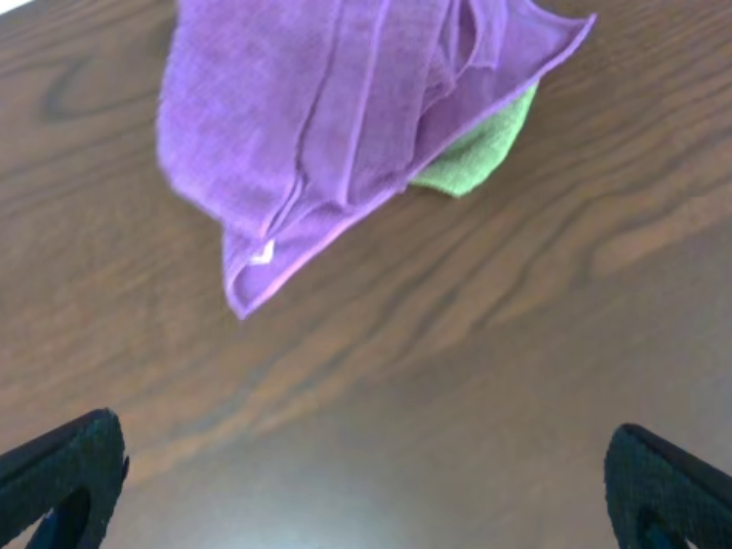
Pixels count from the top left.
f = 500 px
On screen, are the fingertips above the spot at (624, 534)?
yes

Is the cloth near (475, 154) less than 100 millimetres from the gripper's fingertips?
no

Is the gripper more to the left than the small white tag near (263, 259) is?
no

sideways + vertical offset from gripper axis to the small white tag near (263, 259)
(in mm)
left by 61 and down by 46

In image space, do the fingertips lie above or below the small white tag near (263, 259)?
below

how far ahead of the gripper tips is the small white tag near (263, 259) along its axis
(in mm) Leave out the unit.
207

